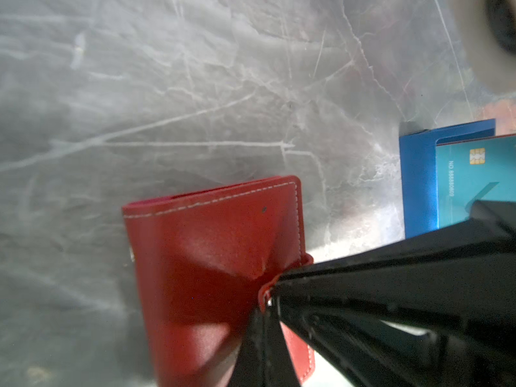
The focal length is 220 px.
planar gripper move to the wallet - Left by 1.8 centimetres / up by 3.7 centimetres.
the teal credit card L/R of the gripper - Right.
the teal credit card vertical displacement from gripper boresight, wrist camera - Up by 3.1 centimetres.
